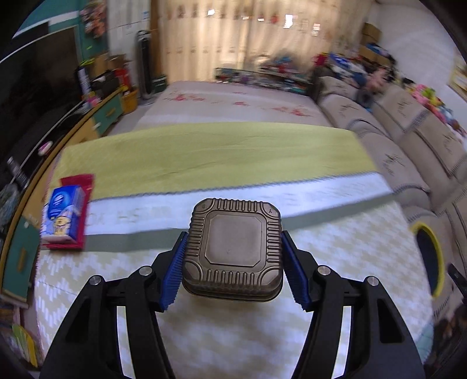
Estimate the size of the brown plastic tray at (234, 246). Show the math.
Actual span ≈ 5.1 cm
Opposite edges: (186, 246), (281, 253)
Apparent span = sqrt((281 - 186)^2 + (253 - 246)^2) = 95 px
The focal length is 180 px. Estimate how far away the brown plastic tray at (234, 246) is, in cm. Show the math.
Distance = focal length * actual span / apparent span = 180 * 5.1 / 95 = 9.7 cm
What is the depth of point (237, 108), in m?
1.47
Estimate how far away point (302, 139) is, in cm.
26.7
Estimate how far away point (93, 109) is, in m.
1.05
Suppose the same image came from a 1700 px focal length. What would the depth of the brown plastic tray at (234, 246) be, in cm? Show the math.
Distance = focal length * actual span / apparent span = 1700 * 5.1 / 95 = 91.3 cm
